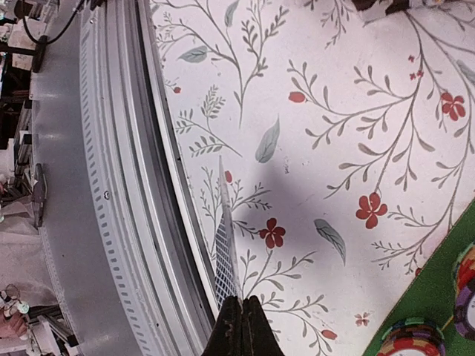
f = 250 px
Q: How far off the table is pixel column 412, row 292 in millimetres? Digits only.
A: 0
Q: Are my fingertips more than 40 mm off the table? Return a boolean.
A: true
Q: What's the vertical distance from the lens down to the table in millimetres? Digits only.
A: 142
